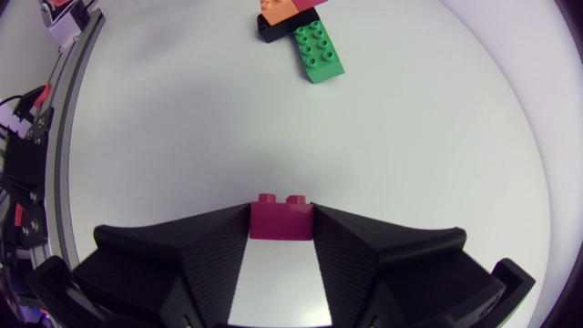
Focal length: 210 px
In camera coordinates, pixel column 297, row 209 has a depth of 4 inches.
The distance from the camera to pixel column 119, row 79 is 7 inches.
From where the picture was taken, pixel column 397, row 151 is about 7 inches away.
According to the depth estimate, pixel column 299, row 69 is 8 inches from the camera.
